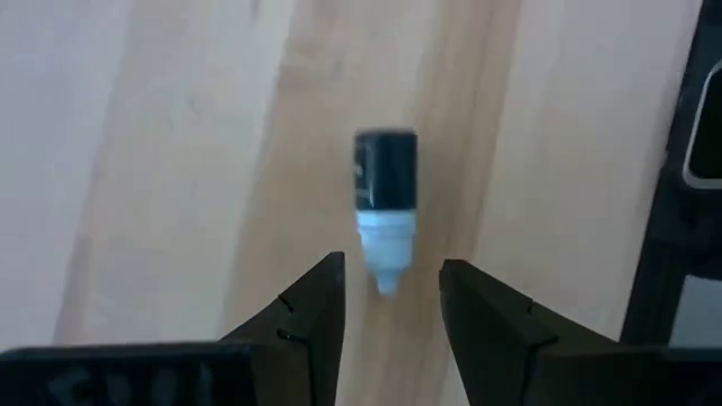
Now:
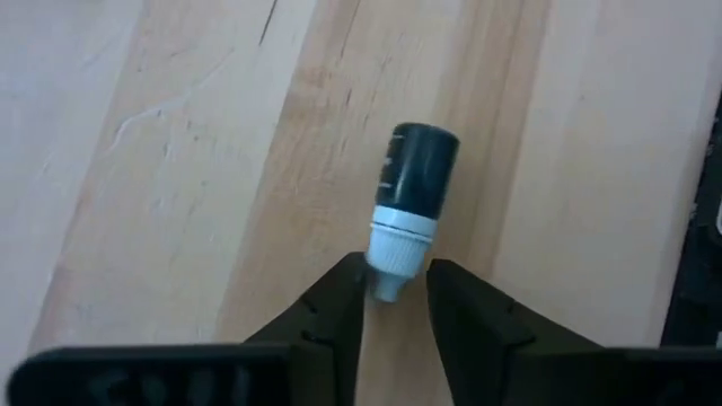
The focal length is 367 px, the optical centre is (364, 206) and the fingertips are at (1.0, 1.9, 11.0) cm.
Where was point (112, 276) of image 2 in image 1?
[125, 245]
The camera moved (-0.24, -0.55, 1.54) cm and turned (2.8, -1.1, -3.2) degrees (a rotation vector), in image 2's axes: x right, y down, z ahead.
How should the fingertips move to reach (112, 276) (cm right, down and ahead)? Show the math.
Match in image 1: (125, 245)
Lens distortion: small
Without the rotation = (125, 245) rotated by (-2.8, 1.1, 3.2) degrees = (131, 249)
Disparity in y = 249 - 276 = -27 px
Pixels from centre = 249 - 206 = 43 px
Depth = (focal length * move down - pixels from centre * move ahead) / disparity = (367 * (-0.55) - 43 * 1.54) / (-27) = (-201.85 - 66.22) / (-27) = -268.07 / (-27) = 9.9 cm
Right of the camera = (x - centre x) * depth / focal length = (112 - 364) * 9.9 / 367 = -6.8 cm
Down from the camera = (y - centre y) * depth / focal length = (276 - 206) * 9.9 / 367 = 1.9 cm
From the fingertips = (right, down, depth) - fingertips = (-6.8, 1.9, 9.9) - (1.0, 1.9, 11.0) = (-7.8, 0.0, -1.1) cm
Between the fingers? no
